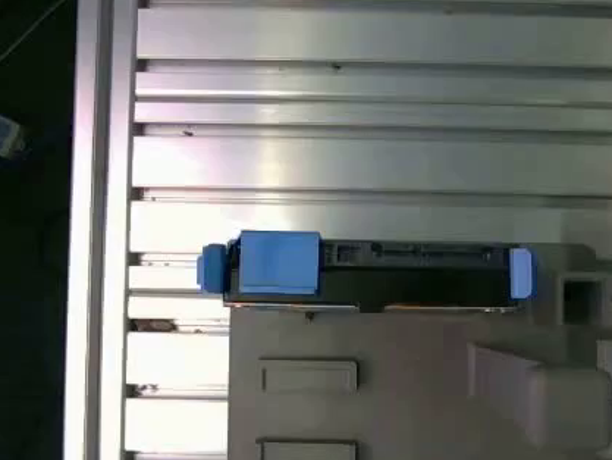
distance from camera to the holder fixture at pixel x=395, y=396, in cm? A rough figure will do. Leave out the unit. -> 33
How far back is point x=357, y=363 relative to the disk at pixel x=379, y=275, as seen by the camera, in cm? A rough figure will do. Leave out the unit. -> 13
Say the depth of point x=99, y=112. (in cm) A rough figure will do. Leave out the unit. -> 37
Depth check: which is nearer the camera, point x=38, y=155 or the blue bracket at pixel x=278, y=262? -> blue bracket at pixel x=278, y=262
